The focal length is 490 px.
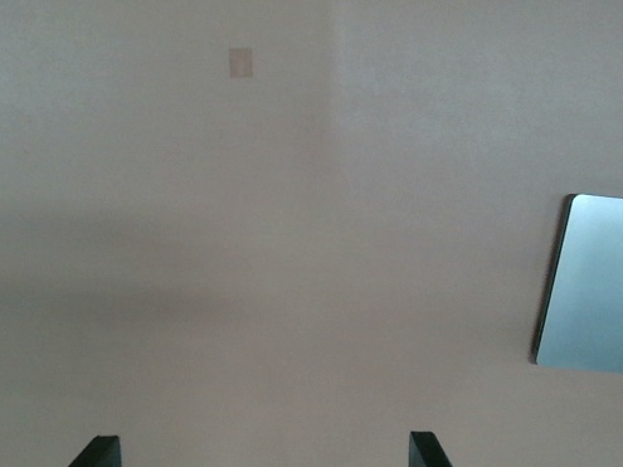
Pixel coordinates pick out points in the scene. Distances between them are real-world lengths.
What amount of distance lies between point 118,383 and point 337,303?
0.284m

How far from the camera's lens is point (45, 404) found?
0.578 meters

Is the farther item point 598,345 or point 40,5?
point 598,345

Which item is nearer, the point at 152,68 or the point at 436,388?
the point at 152,68

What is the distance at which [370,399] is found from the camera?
0.596 meters

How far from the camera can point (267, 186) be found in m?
0.546

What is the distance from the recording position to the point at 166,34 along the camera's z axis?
51.5cm

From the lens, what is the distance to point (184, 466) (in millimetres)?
601

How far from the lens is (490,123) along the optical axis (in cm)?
54.5

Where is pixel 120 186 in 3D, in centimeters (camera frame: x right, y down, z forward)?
(-21.3, -5.1, 53.8)

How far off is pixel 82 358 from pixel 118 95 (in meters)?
0.310

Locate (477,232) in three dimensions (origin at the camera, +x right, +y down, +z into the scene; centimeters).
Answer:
(19.0, -0.1, 56.6)

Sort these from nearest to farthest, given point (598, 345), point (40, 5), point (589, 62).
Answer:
point (40, 5)
point (589, 62)
point (598, 345)

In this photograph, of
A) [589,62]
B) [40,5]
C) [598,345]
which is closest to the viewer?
[40,5]

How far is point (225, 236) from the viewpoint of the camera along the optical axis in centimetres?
55.3

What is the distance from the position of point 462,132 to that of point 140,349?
0.448 meters

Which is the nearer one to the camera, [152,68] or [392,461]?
[152,68]

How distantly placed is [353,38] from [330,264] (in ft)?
0.807

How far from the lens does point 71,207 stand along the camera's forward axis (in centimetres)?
53.9

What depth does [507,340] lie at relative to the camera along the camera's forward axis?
591 millimetres

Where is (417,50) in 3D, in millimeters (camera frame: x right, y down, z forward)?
(112, -193, 529)

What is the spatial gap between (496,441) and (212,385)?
36.8 centimetres

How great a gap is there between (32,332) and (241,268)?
0.262 metres
